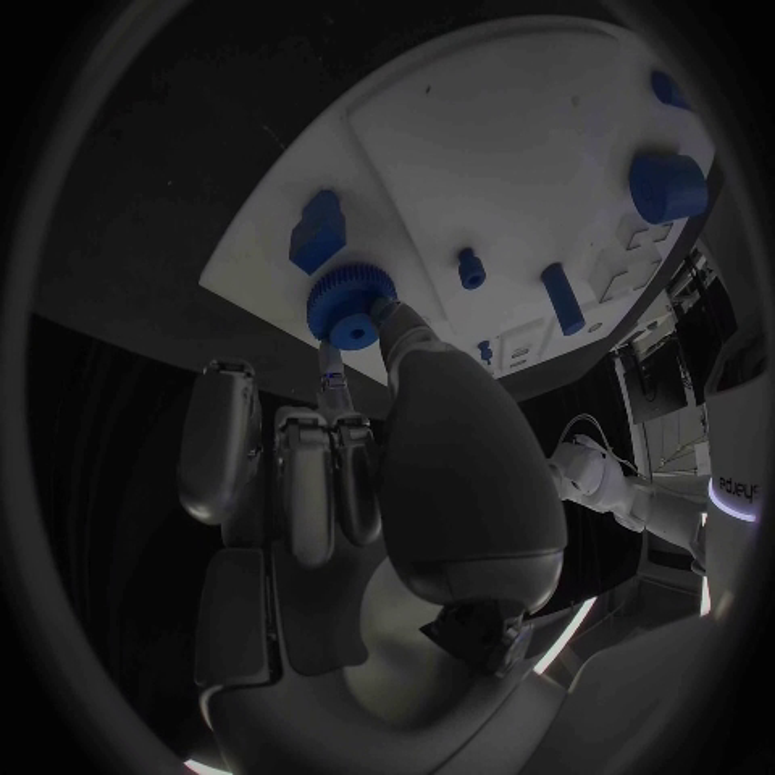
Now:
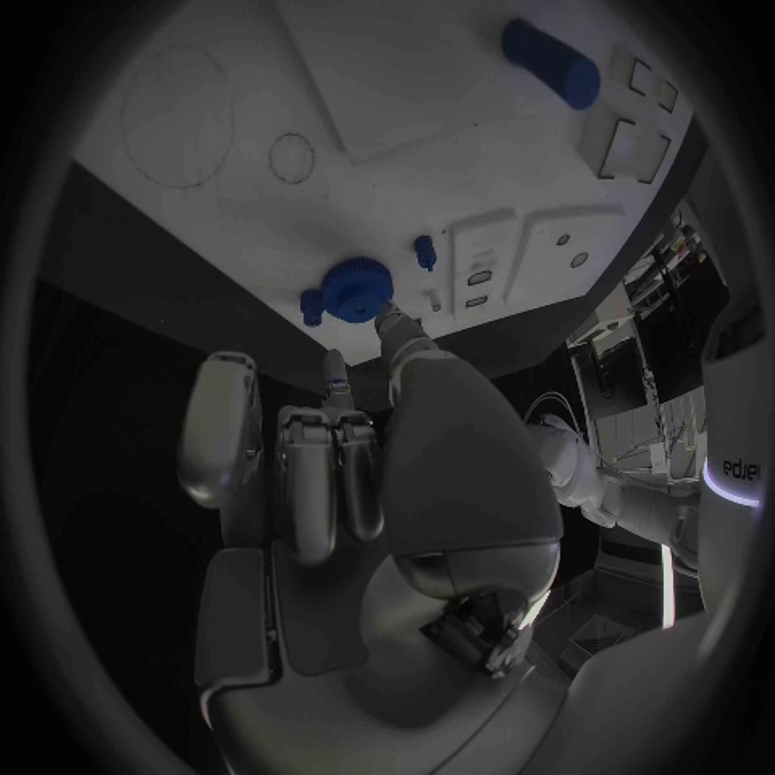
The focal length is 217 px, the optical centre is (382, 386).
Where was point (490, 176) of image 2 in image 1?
[527, 310]
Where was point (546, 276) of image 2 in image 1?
[570, 339]
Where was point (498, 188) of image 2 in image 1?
[532, 312]
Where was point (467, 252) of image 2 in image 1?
[512, 345]
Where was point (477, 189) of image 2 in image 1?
[519, 317]
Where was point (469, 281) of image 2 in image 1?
[512, 356]
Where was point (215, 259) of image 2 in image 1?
[351, 364]
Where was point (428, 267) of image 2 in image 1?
[487, 362]
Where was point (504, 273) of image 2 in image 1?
[537, 345]
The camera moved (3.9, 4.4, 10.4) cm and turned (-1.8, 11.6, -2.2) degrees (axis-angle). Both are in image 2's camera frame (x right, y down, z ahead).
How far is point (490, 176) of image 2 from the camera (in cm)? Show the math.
In image 1: (527, 310)
Lens distortion: too large to triangulate
Depth: about 10.2 cm
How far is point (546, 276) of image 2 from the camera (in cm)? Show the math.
In image 1: (570, 339)
Lens distortion: too large to triangulate
Depth: about 18.8 cm
